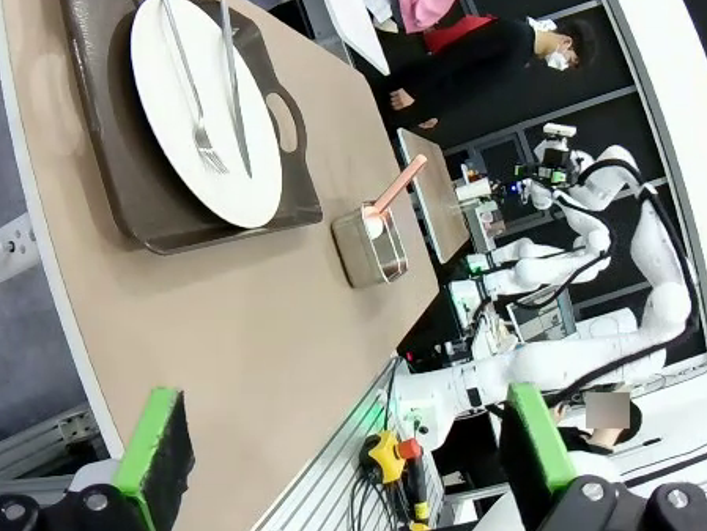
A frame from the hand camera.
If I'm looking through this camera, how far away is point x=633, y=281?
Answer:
~4.88 meters
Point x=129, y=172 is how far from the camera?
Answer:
~0.43 meters
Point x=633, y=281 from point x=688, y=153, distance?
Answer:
~1.30 meters
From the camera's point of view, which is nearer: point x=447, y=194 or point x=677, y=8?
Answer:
point x=447, y=194
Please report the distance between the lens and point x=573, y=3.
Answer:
~4.27 meters
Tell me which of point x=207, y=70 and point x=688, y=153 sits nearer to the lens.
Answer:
point x=207, y=70
